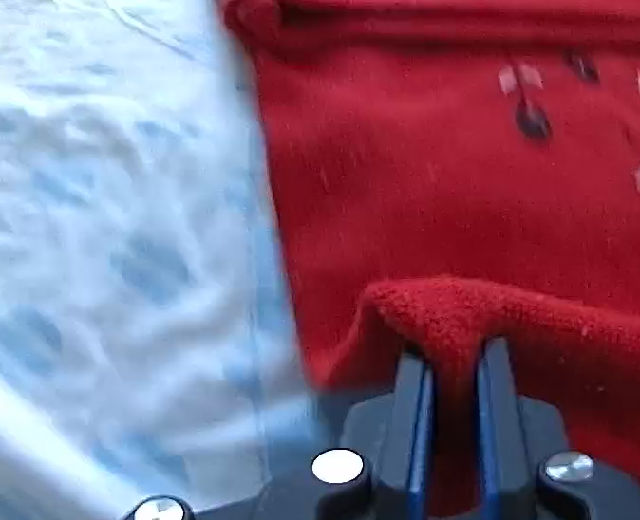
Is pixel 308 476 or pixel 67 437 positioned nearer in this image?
pixel 308 476

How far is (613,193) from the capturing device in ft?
0.74

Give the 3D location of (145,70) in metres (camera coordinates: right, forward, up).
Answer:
(-0.090, 0.271, 0.091)

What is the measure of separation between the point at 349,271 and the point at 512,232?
0.06m

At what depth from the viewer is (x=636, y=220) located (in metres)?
0.22

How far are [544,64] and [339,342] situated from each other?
0.653 ft

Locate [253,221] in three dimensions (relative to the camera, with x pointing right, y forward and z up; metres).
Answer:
(-0.025, 0.217, 0.014)

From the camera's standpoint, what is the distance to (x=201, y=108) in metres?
0.25

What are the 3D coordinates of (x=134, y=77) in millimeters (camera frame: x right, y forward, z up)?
(-95, 267, 86)

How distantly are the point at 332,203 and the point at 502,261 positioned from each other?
0.07 meters

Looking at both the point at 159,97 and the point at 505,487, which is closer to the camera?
the point at 505,487

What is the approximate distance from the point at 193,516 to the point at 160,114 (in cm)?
20.7

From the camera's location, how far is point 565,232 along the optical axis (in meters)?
0.21

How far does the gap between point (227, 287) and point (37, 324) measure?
0.232ft

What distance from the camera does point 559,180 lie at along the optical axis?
0.23 meters

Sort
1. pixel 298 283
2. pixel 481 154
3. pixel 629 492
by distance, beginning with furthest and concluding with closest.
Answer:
pixel 481 154 > pixel 298 283 > pixel 629 492

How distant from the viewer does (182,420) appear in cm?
17.4

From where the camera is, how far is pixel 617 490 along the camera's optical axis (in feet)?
0.22

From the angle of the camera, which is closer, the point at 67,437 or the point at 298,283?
the point at 67,437

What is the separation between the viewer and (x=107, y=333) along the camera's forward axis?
0.19m

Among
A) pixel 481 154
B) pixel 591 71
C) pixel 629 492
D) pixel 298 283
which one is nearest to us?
pixel 629 492

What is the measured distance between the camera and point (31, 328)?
18.6cm

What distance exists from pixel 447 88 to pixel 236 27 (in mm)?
110
